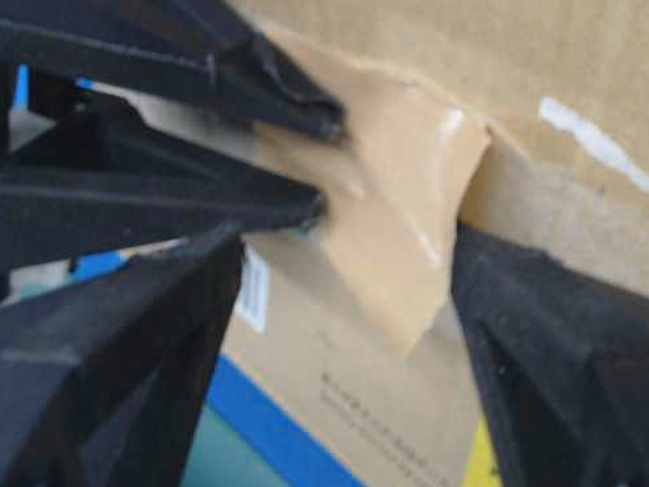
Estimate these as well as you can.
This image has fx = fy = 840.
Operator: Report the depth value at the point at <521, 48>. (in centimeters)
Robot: It's roughly 12.8 centimeters from the lens.
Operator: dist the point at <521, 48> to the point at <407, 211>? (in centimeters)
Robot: That's roughly 4.1 centimeters.
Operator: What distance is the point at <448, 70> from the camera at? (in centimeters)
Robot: That's 14.1 centimeters.
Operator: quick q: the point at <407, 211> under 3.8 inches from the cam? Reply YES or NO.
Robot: NO
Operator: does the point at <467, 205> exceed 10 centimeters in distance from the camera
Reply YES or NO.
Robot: YES
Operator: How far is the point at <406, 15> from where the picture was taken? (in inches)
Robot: It's 5.7 inches away.
